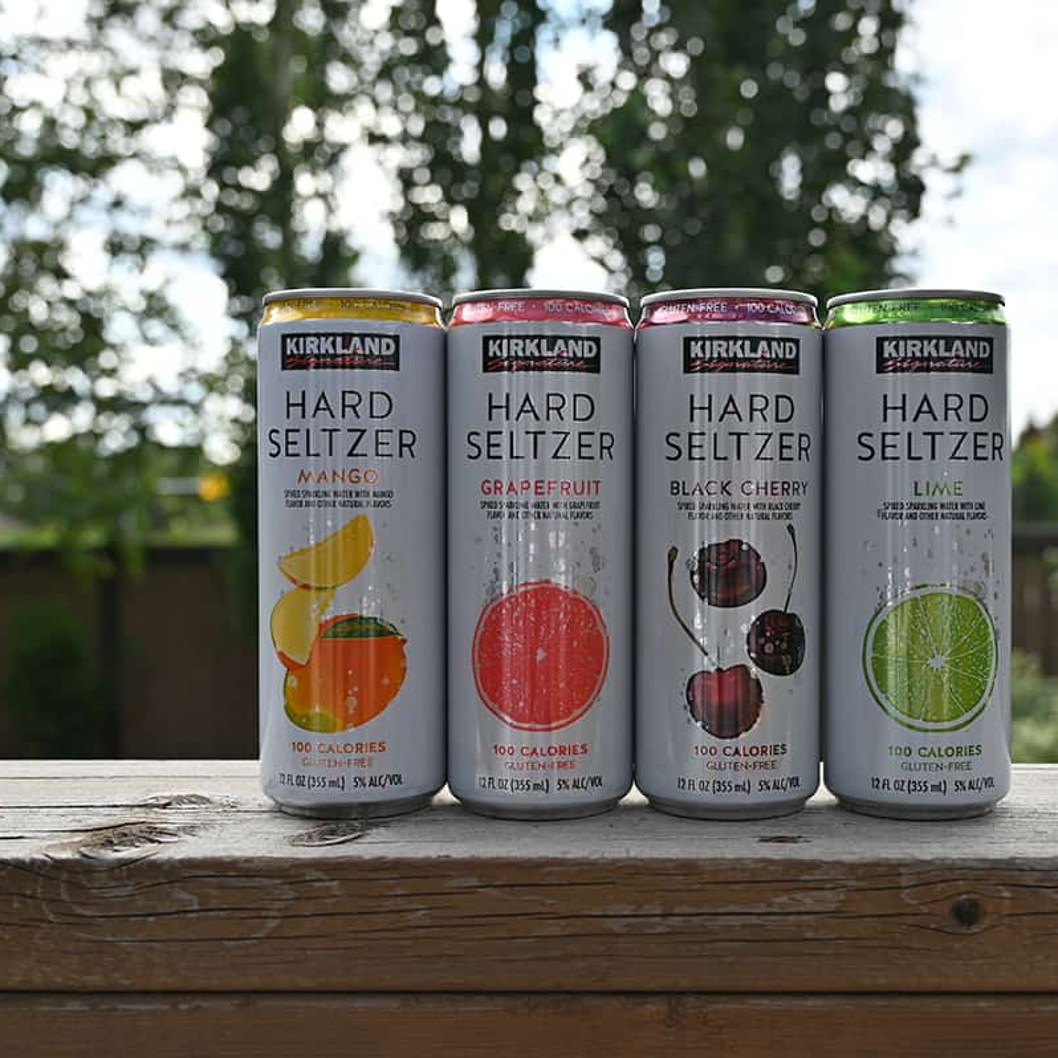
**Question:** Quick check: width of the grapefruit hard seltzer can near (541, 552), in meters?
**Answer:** 0.053 meters

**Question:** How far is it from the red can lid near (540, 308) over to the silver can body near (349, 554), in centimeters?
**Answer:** 9.4 centimeters

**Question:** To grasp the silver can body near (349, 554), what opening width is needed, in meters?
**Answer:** 0.055 meters

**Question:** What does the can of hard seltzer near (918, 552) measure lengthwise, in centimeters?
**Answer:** 15.8 centimeters

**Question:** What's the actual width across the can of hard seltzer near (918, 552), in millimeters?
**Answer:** 55 millimeters

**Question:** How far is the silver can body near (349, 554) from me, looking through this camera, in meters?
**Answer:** 0.582 meters

